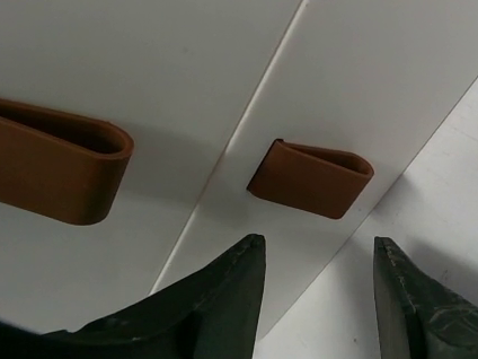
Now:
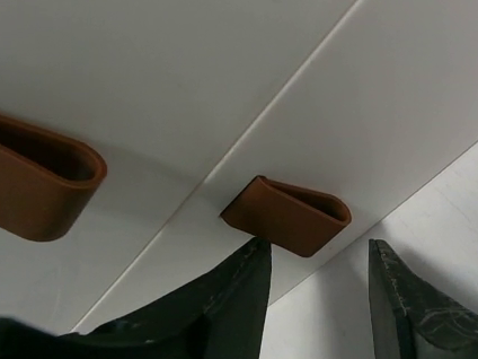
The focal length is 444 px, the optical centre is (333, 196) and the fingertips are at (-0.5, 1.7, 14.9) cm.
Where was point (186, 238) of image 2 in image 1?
[219, 215]
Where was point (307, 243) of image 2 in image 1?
[335, 204]
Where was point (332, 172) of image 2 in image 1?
[345, 126]
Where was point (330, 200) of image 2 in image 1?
[350, 157]
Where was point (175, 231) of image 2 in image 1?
[207, 209]
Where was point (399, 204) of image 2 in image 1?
[418, 151]
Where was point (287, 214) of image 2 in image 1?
[311, 174]
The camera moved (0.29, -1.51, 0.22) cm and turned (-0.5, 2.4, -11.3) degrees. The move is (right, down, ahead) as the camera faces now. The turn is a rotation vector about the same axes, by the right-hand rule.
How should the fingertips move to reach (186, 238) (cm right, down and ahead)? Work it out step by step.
Match in image 1: (219, 215)
Lens distortion: small
Without the rotation = (219, 215) rotated by (0.5, -2.4, 11.3) degrees = (198, 187)
Parallax in y = 187 - 238 = -51 px
Pixels from centre = 187 - 196 = -9 px
Depth = (focal length × move down - pixels from centre × move ahead) / parallax = (444 × (-1.51) - (-9) × 0.22) / (-51) = (-670.44 - (-1.98)) / (-51) = -668.46 / (-51) = 13.1 cm
Right of the camera = (x - centre x) × depth / focal length = (186 - 333) × 13.1 / 444 = -4.3 cm
Down from the camera = (y - centre y) × depth / focal length = (238 - 196) × 13.1 / 444 = 1.2 cm
Offset = (right, down, depth) - fingertips = (-4.3, 1.2, 13.1) - (-0.5, 1.7, 14.9) = (-3.8, -0.5, -1.8) cm
Between the fingers? maybe
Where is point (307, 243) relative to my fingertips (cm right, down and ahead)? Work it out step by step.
Match in image 1: (335, 204)
Lens distortion: small
Without the rotation = (335, 204) rotated by (0.5, -2.4, 11.3) degrees = (315, 199)
Parallax in y = 199 - 243 = -44 px
Pixels from centre = 199 - 196 = 3 px
Depth = (focal length × move down - pixels from centre × move ahead) / parallax = (444 × (-1.51) - 3 × 0.22) / (-44) = (-670.44 - 0.66) / (-44) = -671.1 / (-44) = 15.3 cm
Right of the camera = (x - centre x) × depth / focal length = (307 - 333) × 15.3 / 444 = -0.9 cm
Down from the camera = (y - centre y) × depth / focal length = (243 - 196) × 15.3 / 444 = 1.6 cm
Offset = (right, down, depth) - fingertips = (-0.9, 1.6, 15.3) - (-0.5, 1.7, 14.9) = (-0.4, -0.1, 0.4) cm
Between the fingers? yes
